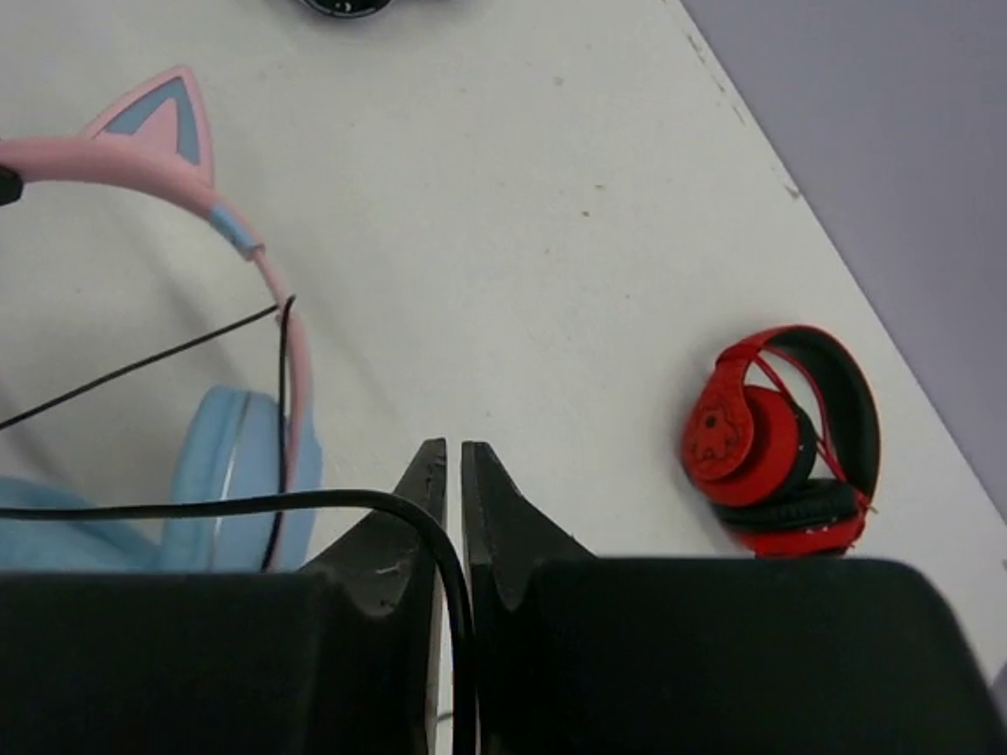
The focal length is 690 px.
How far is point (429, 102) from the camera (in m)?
0.487
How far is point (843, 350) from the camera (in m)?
0.534
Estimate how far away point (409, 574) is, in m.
0.079
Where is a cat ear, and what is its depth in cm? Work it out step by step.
Position in the image: (161, 116)
Opposite edges: (152, 147), (183, 67)
Apparent span = √((183 - 152)² + (147 - 67)²) = 86 px
Actual span ≈ 3.4 cm
Depth = focal length · actual span / apparent span = 690 · 3.4 / 86 = 27.3 cm
